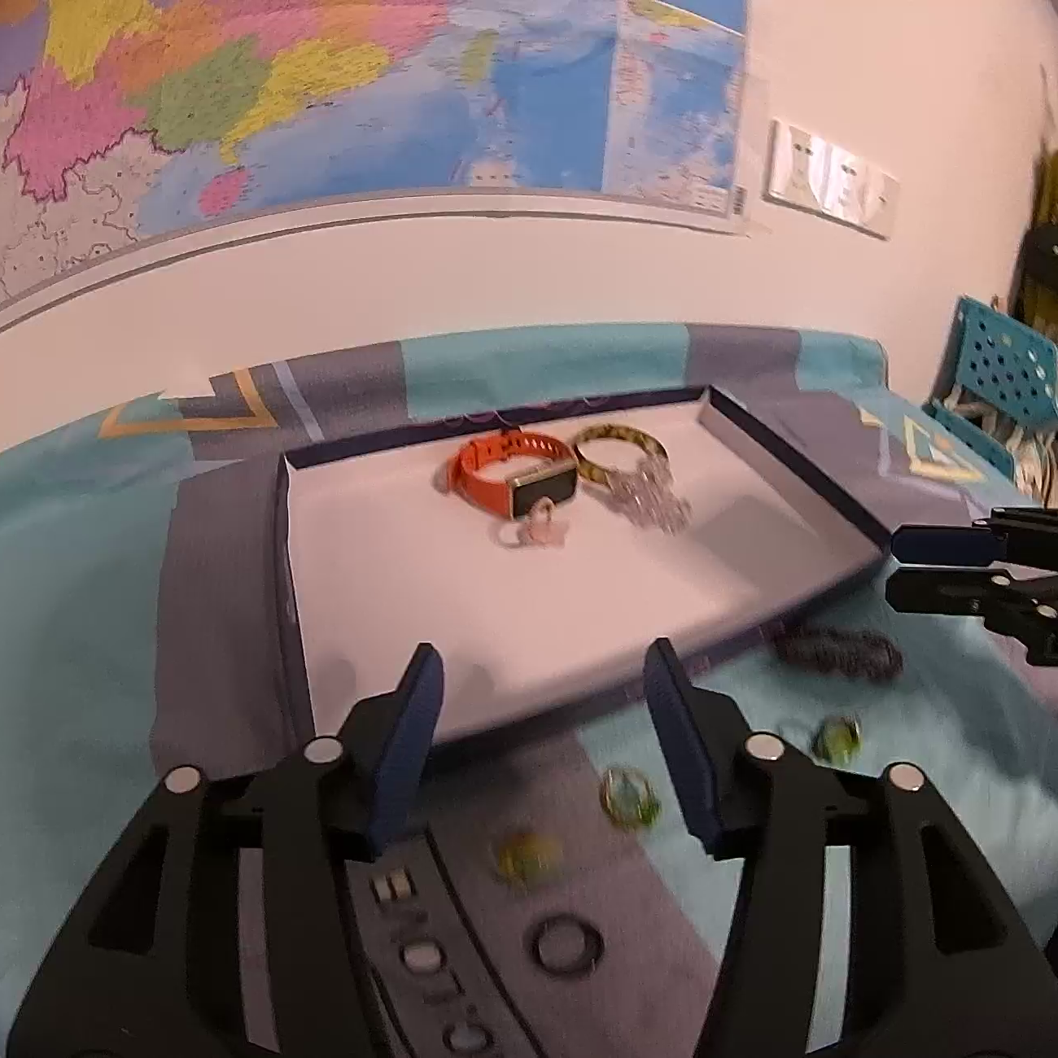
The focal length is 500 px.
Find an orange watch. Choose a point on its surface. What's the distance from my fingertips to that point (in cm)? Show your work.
Where the fingertips would meet: pixel (541, 655), depth ~ 13.1 cm
Orange watch: pixel (508, 497), depth ~ 25.1 cm
Forward = object depth - fingertip depth = 25.1 - 13.1 = 12.0 cm
Right of the fingertips ~ -1.7 cm
Down from the fingertips ~ -4.9 cm
Total distance = sqrt(forward**2 + right**2 + down**2) = sqrt(12.0**2 + (-1.7)**2 + (-4.9)**2) = 13.1 cm
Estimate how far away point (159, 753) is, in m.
0.140
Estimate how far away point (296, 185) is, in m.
0.241
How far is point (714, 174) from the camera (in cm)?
34.2
